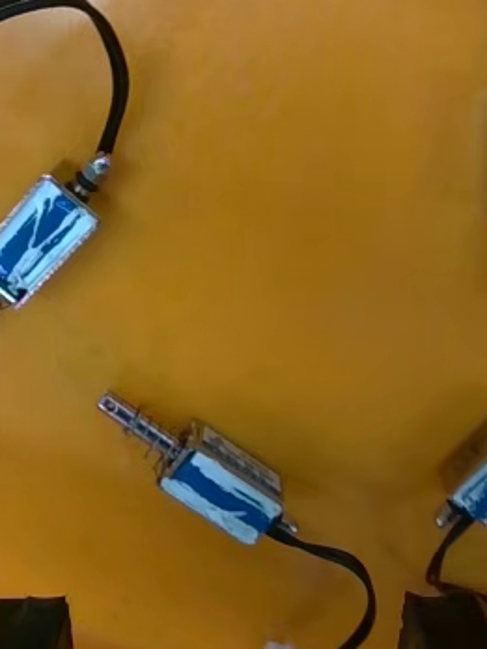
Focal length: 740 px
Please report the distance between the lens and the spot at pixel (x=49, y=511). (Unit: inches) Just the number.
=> 7.9
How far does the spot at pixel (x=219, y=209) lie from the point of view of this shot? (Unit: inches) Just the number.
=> 6.8
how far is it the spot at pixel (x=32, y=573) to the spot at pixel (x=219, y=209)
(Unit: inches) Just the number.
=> 4.5
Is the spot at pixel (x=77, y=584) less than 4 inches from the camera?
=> no
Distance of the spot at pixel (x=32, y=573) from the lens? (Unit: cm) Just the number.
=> 20.8
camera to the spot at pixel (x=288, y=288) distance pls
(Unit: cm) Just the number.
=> 17.9
